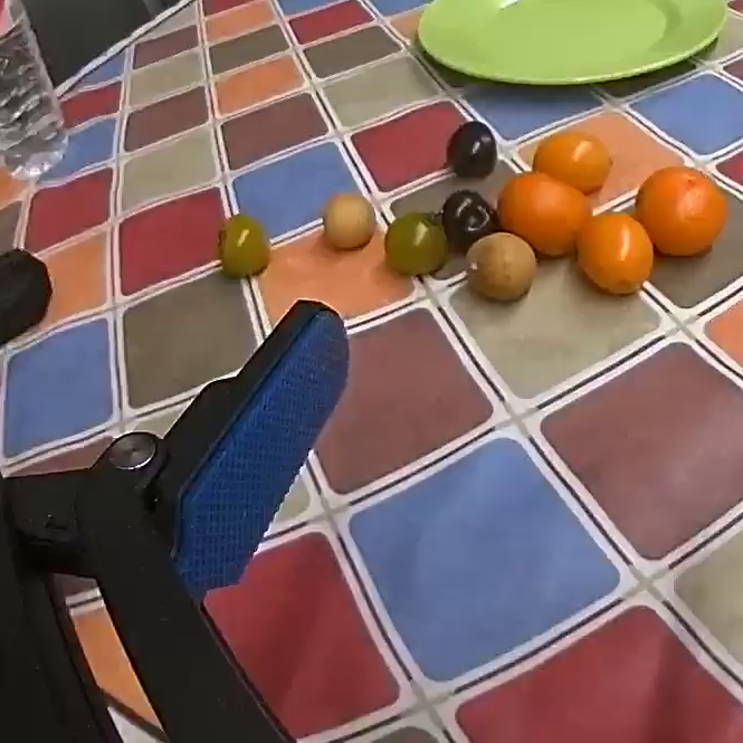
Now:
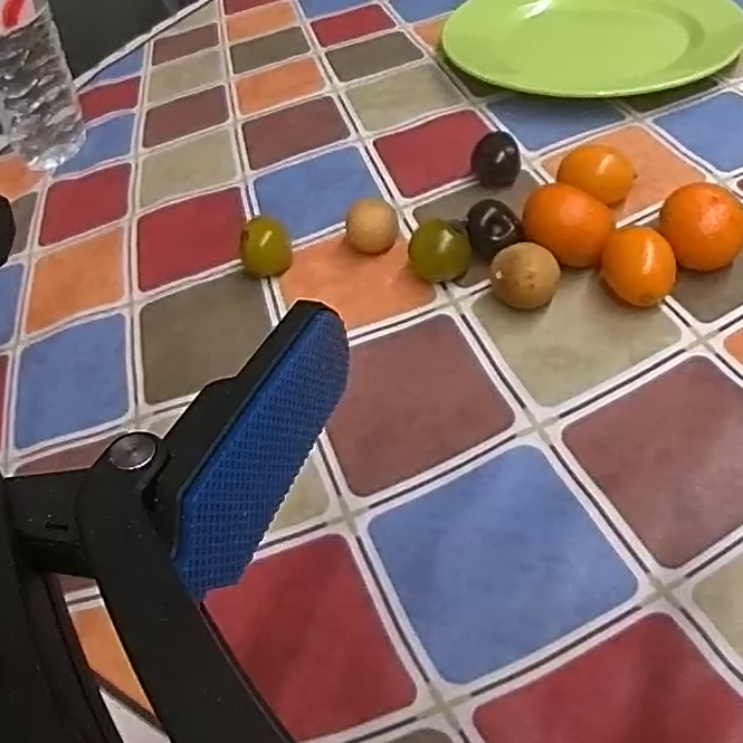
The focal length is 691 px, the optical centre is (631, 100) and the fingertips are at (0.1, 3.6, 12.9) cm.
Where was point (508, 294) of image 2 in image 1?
[484, 285]
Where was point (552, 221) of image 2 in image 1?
[527, 210]
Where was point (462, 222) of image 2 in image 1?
[437, 214]
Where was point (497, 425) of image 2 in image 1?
[476, 417]
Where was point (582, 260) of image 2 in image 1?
[558, 249]
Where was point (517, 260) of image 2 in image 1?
[493, 251]
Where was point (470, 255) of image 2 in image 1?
[447, 247]
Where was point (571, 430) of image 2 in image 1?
[550, 421]
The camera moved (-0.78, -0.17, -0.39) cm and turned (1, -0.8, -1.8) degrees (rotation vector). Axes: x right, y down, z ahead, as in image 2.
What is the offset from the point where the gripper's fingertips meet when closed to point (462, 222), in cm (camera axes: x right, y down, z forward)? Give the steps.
Match in image 1: (437, 214)
Lens distortion: too large to triangulate
Depth: about 29.7 cm
Right of the camera: about -7.5 cm
Down from the camera: about 5.5 cm
Offset = (right, down, depth) - fingertips = (-7.5, 5.5, 29.7) - (0.1, 3.6, 12.9) = (-7.6, 1.9, 16.8) cm
Is that point where the fingertips would close? no
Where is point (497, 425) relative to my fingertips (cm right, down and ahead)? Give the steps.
Match in image 1: (476, 417)
Lens distortion: too large to triangulate
Depth: about 22.8 cm
Right of the camera: about -4.8 cm
Down from the camera: about 11.8 cm
Offset = (right, down, depth) - fingertips = (-4.8, 11.8, 22.8) - (0.1, 3.6, 12.9) = (-4.9, 8.2, 9.9) cm
Is that point where the fingertips would close? no
